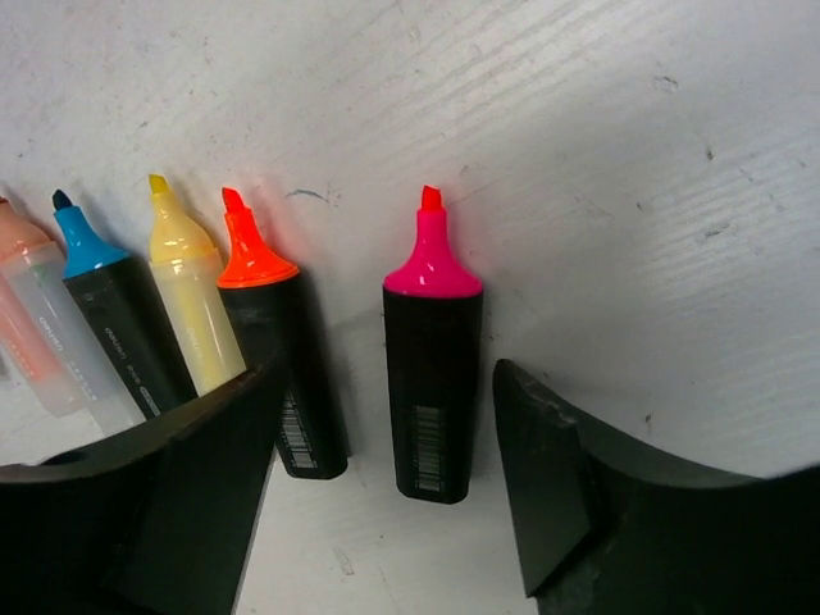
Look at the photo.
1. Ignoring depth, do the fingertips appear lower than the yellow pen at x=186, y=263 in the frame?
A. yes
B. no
A
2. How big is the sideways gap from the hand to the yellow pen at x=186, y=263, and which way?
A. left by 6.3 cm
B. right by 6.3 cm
A
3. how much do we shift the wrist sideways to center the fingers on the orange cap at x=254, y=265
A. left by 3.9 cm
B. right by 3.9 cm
A
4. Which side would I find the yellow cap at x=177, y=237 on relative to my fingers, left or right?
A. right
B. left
B
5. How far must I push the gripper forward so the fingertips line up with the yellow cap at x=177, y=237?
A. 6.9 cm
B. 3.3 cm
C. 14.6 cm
B
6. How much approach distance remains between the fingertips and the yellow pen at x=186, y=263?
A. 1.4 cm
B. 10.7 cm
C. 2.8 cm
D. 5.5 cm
C
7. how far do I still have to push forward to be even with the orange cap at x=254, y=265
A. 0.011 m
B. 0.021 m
B
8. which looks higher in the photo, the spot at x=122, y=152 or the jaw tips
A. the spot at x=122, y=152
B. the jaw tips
A
